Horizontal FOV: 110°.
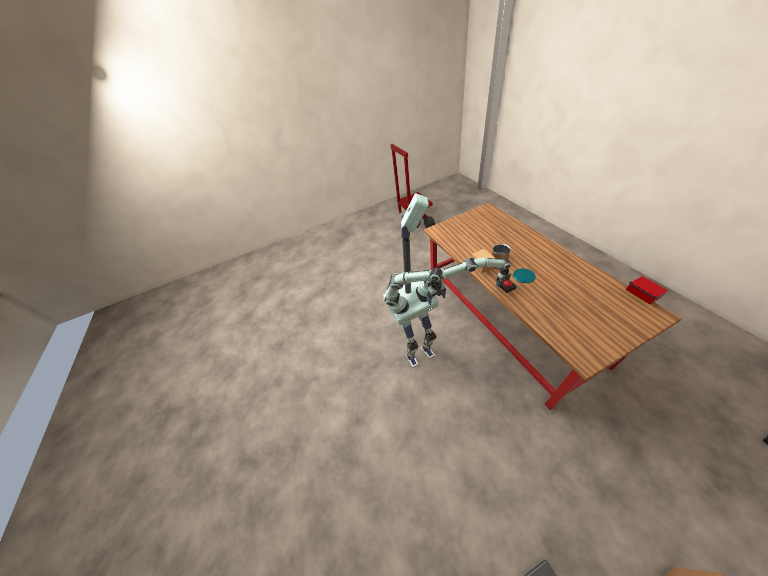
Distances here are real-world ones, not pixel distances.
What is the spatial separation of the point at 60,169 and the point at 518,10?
221.71 inches

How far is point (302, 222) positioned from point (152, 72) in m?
2.403

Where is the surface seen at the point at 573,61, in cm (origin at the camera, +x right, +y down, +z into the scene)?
(206.0, -246.3, 292.4)

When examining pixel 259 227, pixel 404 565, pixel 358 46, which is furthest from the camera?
pixel 259 227

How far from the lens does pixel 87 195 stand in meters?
3.279

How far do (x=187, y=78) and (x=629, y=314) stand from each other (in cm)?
487.4

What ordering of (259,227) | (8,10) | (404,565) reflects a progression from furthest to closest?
(259,227) > (8,10) > (404,565)

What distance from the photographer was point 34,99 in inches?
105.14

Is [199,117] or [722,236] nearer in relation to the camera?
[722,236]

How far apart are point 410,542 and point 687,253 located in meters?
3.683

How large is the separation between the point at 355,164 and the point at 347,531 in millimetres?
4582

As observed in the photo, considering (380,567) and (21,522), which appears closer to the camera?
(380,567)

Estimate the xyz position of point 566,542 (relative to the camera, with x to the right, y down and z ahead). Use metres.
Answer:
(1.217, 1.697, 1.793)

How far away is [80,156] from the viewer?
3049 millimetres

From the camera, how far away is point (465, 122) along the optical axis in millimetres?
4749

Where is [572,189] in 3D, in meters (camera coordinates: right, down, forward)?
(2.461, -1.286, 3.511)

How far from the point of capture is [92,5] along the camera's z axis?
2.484 meters

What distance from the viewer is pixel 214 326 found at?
3.561 m

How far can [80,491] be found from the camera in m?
2.428

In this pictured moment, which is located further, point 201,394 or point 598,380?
point 201,394

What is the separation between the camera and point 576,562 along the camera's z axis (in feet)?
5.667

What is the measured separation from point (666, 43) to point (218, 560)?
5.446 meters

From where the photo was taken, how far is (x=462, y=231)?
2.896 meters
